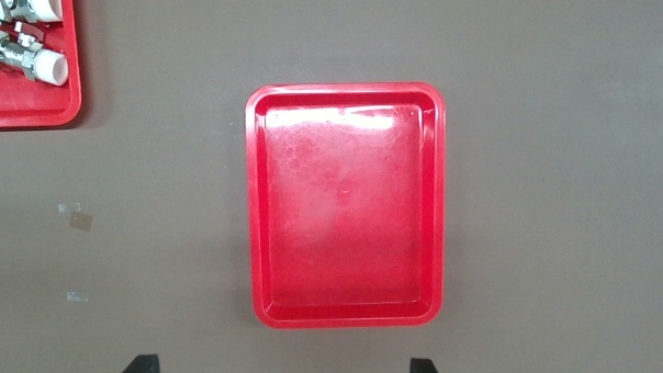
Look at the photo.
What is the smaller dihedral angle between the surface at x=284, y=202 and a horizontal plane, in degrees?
Around 0°.

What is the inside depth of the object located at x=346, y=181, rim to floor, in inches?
Around 1.2 inches.

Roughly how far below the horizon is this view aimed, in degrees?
Around 86°.

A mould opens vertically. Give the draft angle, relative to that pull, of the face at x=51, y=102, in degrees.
Around 88°.

